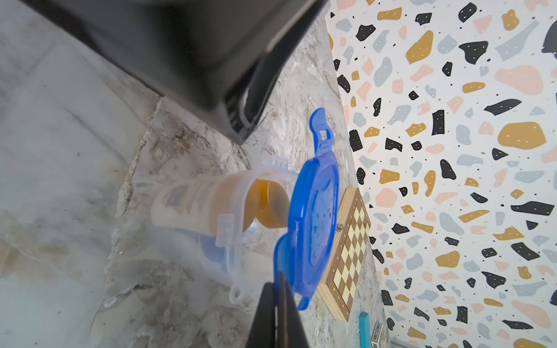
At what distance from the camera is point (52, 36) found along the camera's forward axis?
16.3 centimetres

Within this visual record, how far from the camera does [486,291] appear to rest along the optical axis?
0.569m

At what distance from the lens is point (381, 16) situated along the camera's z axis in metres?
0.493

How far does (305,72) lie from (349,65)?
18.9 cm

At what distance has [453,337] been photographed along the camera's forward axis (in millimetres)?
655

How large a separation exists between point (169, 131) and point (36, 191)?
0.351 feet

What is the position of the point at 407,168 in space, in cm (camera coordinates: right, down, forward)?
(33.1, -1.5, 57.4)

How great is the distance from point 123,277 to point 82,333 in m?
0.040

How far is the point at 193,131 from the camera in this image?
0.814ft

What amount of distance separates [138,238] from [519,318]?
82.7 centimetres

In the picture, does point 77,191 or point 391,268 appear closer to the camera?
point 77,191

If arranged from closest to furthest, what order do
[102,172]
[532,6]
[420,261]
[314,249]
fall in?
[314,249]
[102,172]
[532,6]
[420,261]

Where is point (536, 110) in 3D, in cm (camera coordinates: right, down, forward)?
(48.4, -11.2, 41.8)

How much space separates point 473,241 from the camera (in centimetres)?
54.8

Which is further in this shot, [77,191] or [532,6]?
[532,6]

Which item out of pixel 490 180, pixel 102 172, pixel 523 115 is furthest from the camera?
pixel 490 180

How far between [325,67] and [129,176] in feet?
1.525

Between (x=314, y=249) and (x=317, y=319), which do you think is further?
(x=317, y=319)

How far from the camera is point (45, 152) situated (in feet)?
0.520

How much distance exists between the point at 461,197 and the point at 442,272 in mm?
212

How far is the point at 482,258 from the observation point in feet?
1.803

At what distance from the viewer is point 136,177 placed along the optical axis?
0.202 meters

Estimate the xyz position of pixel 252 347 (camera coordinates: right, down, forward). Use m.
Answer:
(-0.007, 0.045, 0.064)
